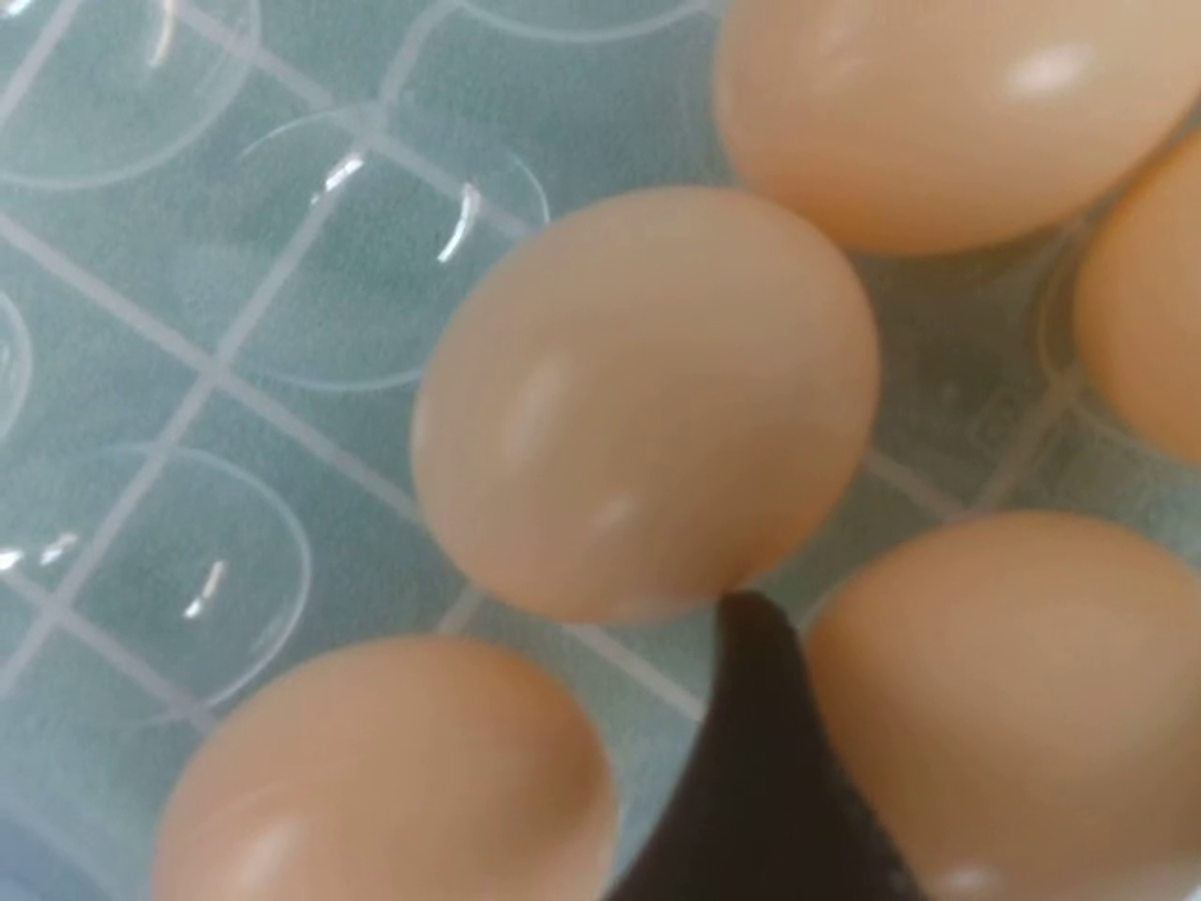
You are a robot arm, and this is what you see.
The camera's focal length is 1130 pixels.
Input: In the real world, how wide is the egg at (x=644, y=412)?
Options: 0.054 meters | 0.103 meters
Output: 0.054 meters
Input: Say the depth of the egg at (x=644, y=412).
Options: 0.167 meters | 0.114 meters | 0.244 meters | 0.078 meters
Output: 0.114 meters
